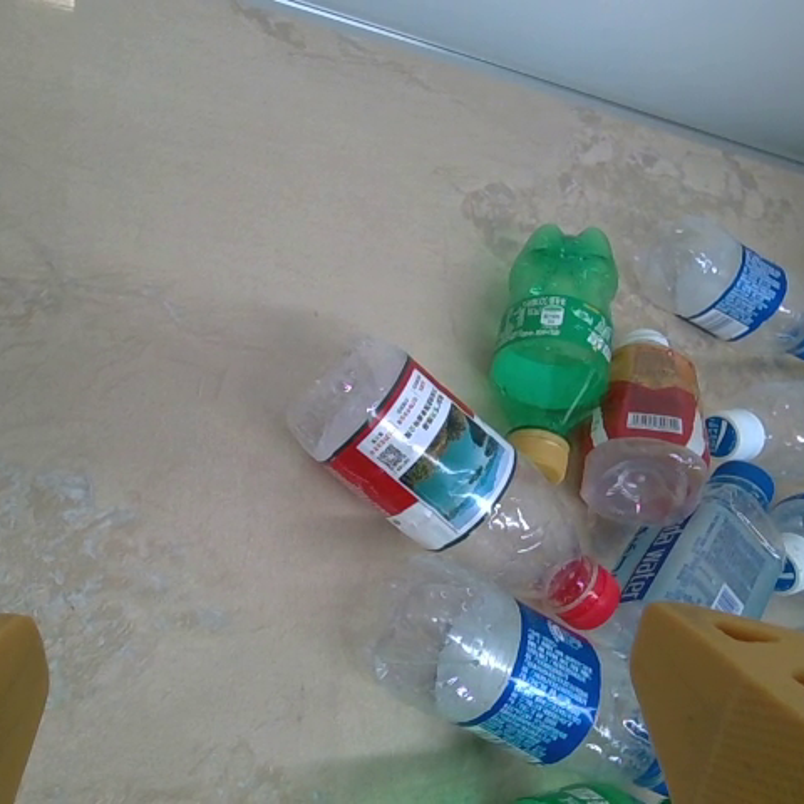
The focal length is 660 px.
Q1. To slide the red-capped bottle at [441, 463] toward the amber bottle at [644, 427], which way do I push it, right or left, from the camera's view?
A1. right

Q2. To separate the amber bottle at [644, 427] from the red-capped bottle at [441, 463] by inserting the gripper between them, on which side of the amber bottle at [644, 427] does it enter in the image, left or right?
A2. left

